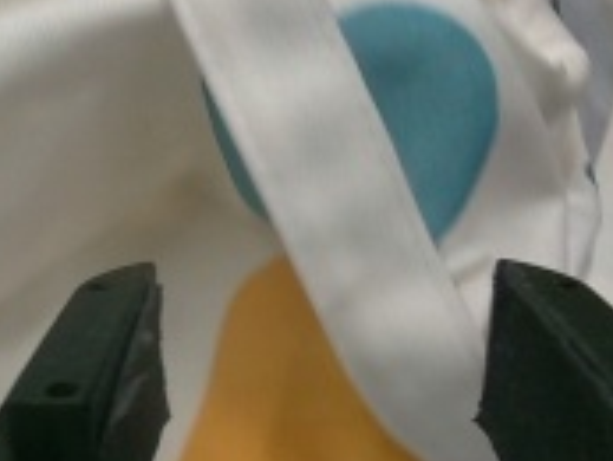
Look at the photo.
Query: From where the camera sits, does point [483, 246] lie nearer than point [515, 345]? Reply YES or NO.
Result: NO.
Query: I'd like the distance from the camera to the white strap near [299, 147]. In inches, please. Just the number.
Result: 4.0
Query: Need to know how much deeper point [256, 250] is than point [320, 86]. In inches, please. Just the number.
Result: 3.7
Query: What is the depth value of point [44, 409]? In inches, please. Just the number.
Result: 2.7
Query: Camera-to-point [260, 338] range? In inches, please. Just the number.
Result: 7.4
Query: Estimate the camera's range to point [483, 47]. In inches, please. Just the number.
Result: 6.8
